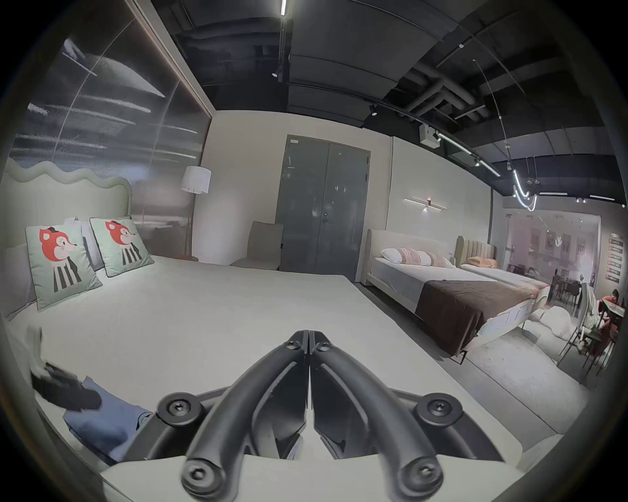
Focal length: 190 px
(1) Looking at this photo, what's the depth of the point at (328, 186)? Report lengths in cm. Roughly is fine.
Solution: Roughly 287cm from the viewpoint.
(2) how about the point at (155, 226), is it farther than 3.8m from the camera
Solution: Nope.
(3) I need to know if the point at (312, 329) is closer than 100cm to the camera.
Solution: Yep.
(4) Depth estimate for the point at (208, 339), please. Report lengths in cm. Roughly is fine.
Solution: It's roughly 45cm from the lens.
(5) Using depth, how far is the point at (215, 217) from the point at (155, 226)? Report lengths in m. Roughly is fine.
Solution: They're about 1.06m apart.
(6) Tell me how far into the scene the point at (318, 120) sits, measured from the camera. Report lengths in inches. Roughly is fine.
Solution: Looks like 104in.
